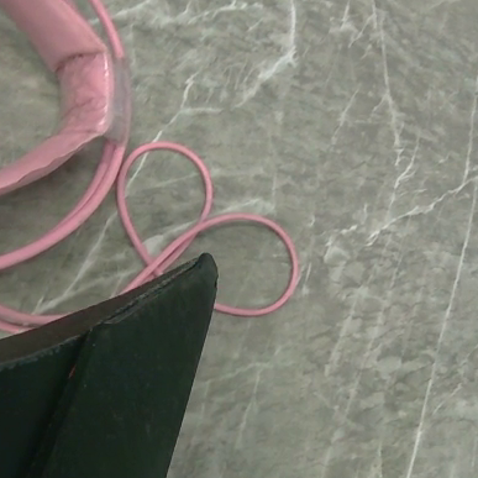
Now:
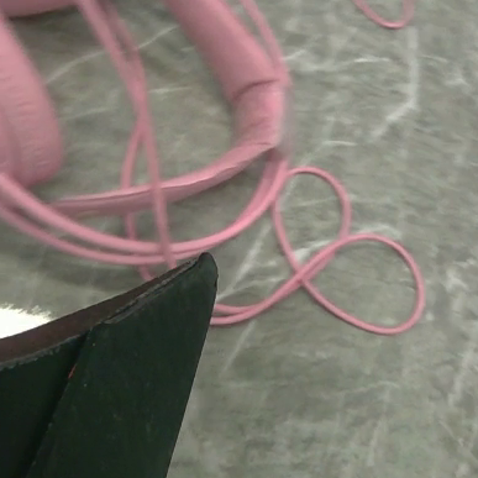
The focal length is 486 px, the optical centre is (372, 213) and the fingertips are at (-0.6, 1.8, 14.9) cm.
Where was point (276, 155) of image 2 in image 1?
[109, 139]
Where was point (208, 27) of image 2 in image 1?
out of view
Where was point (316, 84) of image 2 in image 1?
[170, 40]
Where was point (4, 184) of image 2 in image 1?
out of view
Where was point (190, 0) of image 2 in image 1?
out of view
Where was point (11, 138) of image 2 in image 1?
out of view
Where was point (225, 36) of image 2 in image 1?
out of view
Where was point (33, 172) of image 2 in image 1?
out of view
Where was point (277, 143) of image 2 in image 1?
[107, 129]
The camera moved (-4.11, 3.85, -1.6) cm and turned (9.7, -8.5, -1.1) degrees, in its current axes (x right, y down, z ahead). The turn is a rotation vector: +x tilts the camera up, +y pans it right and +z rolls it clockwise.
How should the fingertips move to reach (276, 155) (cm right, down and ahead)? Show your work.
Same point in image 1: (109, 139)
Lens distortion: small
Without the rotation = (109, 139) rotated by (-9.7, 8.5, 1.1) degrees = (199, 220)
Parallax in x = 199 - 276 = -77 px
Pixels from centre = 199 - 372 = -173 px
Depth = (focal length * move right - pixels from centre * move ahead) / parallax = (486 * (-4.11) - (-173) * (-1.6)) / (-77) = (-1997.46 - 276.8) / (-77) = -2274.26 / (-77) = 29.5 cm
Right of the camera = (x - centre x) * depth / focal length = (276 - 372) * 29.5 / 486 = -5.8 cm
Down from the camera = (y - centre y) * depth / focal length = (155 - 213) * 29.5 / 486 = -3.5 cm
Offset = (right, down, depth) - fingertips = (-5.8, -3.5, 29.5) - (-0.6, 1.8, 14.9) = (-5.2, -5.3, 14.6) cm
Is that point where the fingertips would close? no
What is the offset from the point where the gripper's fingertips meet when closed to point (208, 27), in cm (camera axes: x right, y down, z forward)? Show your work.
Same point in image 1: out of view, so can't triangulate
Depth by eye: about 27.9 cm
Right of the camera = (x - centre x) * depth / focal length = (208 - 372) * 27.9 / 486 = -9.4 cm
Down from the camera = (y - centre y) * depth / focal length = (27 - 213) * 27.9 / 486 = -10.7 cm
Offset = (right, down, depth) - fingertips = (-9.4, -10.7, 27.9) - (-0.6, 1.8, 14.9) = (-8.8, -12.5, 13.0) cm
Is that point where the fingertips would close? no
